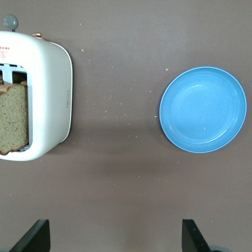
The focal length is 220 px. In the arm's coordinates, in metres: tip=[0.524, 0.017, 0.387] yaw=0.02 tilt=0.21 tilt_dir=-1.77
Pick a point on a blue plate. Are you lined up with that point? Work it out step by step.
Blue plate: pixel (202, 109)
Going straight down, the gripper lands at: (133, 118)
Offset right in the image ≈ 0.162 m
Offset up in the image ≈ 0.018 m
Image right, in the arm's axes = (cos(yaw), sin(yaw)) = (cos(0.02), sin(0.02)) = (1.000, 0.020)
Image up, in the arm's axes = (-sin(yaw), cos(yaw)) = (-0.020, 1.000)
Move = offset right · image right + offset up · image up = 0.162 · (1.000, 0.020) + 0.018 · (-0.020, 1.000) = (0.162, 0.021) m
Goal = tip + move = (0.524, 0.017) + (0.162, 0.021) = (0.686, 0.038) m
Length of the move = √(0.162² + 0.021²) = 0.163 m
Lined up (within 0.02 m)? 0.163 ≥ 0.02, so no
